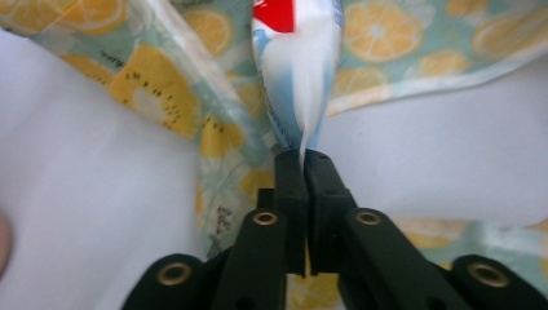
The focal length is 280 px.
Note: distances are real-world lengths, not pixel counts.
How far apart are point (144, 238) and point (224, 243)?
52 millimetres

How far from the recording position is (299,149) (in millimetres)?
104

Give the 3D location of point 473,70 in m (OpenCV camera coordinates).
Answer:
(0.109, -0.046, 0.152)

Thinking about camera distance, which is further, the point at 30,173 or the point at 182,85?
the point at 30,173

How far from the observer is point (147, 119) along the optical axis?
154 millimetres

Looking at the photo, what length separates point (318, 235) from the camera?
0.078m

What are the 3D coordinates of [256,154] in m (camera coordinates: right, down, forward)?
(-0.007, 0.000, 0.116)

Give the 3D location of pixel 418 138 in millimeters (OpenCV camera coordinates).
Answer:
(72, -8, 140)

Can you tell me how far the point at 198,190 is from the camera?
0.129m

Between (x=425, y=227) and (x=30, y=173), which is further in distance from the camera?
(x=30, y=173)

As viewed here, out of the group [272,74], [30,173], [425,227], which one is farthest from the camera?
[30,173]

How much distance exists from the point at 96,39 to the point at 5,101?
0.342 feet

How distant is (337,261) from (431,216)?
0.072 metres

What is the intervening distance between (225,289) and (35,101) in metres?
0.189

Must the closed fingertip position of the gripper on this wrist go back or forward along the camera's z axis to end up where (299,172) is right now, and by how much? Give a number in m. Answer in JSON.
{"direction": "back", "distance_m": 0.024}

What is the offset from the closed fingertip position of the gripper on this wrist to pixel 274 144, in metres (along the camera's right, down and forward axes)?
(-0.009, -0.012, 0.006)

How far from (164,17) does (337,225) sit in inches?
3.75

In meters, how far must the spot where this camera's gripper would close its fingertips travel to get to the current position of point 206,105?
0.049

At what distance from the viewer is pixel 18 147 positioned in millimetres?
156

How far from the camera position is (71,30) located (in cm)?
11.6

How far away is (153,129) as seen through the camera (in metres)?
0.152

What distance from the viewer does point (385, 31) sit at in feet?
0.548

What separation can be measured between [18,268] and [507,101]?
25.2cm

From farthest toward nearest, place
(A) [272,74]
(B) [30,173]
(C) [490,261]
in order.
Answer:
(B) [30,173] > (A) [272,74] > (C) [490,261]

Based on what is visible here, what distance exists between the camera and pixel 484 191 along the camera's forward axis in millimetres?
127

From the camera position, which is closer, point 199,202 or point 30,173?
point 199,202

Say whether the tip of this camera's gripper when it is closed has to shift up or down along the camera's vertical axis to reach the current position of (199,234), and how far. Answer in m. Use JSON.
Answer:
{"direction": "down", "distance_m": 0.025}
